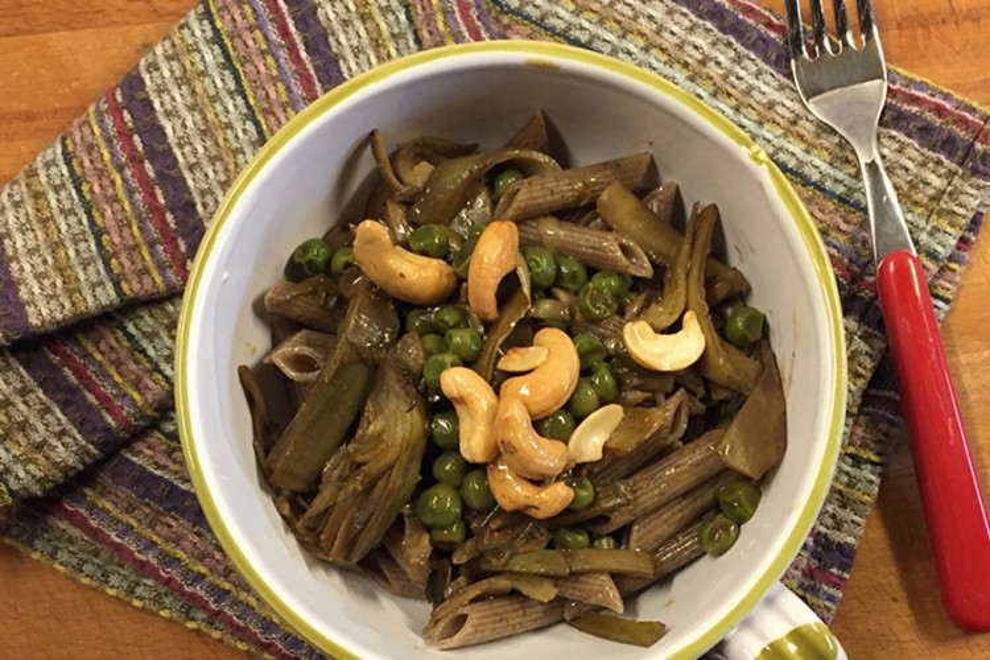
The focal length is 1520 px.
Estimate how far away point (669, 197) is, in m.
0.375
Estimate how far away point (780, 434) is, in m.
0.354
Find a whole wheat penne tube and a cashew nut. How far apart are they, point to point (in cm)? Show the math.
Whole wheat penne tube: at (570, 188), depth ≈ 37.1 cm
Cashew nut: at (401, 267), depth ≈ 35.3 cm
Difference in the image plane ≈ 4.5 cm
Depth difference = 37.1 - 35.3 = 1.8 cm
Distance = √(difference in the image plane² + depth difference²) = √(4.5² + 1.8²) = 4.8 cm
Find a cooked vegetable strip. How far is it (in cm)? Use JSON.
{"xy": [375, 467], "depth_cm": 35.0}
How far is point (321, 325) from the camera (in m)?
0.375
